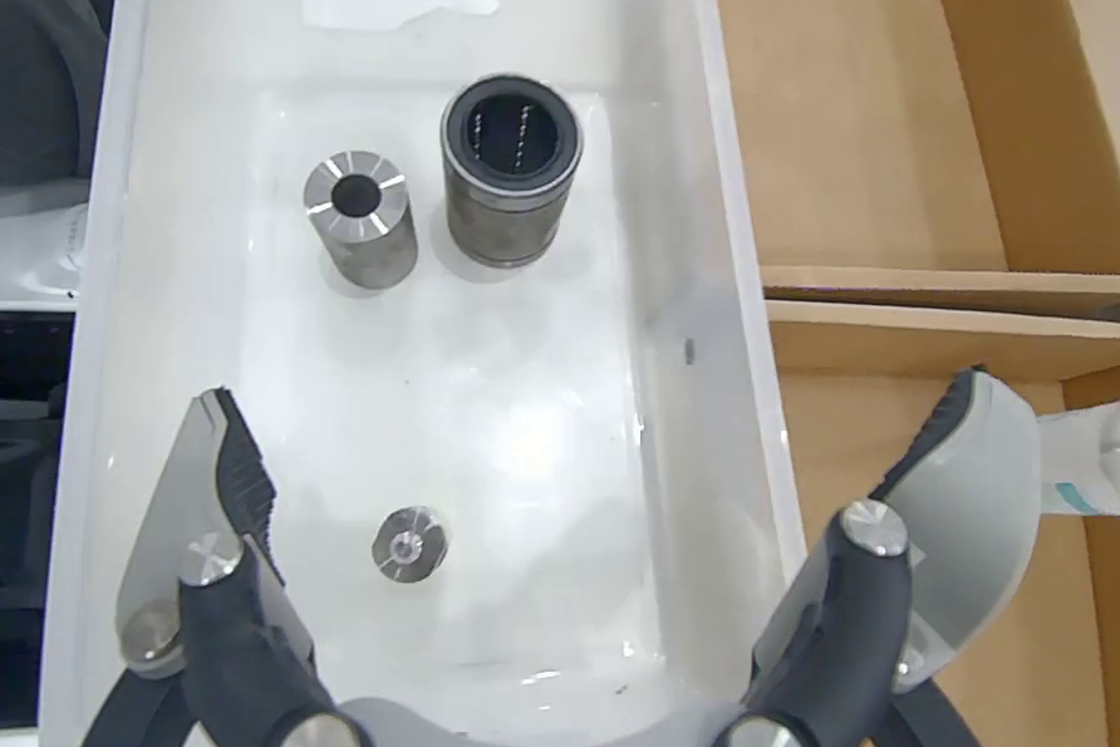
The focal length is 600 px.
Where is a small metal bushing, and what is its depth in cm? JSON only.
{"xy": [509, 133], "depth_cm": 24.1}
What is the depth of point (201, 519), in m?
0.088
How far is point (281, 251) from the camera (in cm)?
26.7
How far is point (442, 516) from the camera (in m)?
0.252
